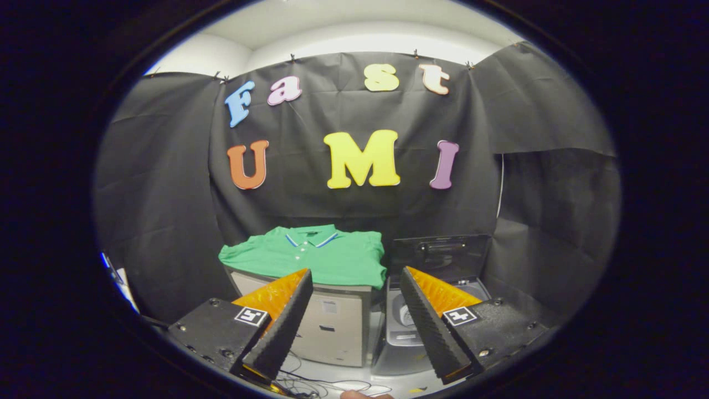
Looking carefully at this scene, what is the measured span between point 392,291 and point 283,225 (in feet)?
2.538

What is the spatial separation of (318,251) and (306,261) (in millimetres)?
56

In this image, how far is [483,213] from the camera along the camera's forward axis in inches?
33.18

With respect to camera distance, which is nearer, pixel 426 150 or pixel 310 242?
pixel 310 242

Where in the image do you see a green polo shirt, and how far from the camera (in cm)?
(310, 256), 40.9 cm

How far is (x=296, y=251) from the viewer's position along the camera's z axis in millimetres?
430

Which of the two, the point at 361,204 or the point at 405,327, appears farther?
the point at 361,204

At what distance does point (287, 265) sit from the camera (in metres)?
0.356

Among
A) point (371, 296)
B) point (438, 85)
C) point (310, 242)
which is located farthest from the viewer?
point (438, 85)

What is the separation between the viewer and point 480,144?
0.787 metres

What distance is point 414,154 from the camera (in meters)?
0.862

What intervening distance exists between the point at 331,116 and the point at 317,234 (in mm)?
727

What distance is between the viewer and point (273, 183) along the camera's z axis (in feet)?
3.237

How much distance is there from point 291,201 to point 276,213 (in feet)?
0.476

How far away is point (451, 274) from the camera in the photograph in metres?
0.599

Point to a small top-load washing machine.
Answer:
(407, 338)

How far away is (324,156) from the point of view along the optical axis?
912 millimetres

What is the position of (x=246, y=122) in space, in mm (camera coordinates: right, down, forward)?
(-768, -618, 903)

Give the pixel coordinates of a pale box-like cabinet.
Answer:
(332,327)

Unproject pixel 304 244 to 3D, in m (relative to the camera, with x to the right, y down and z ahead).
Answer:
(-0.155, 0.138, 0.477)
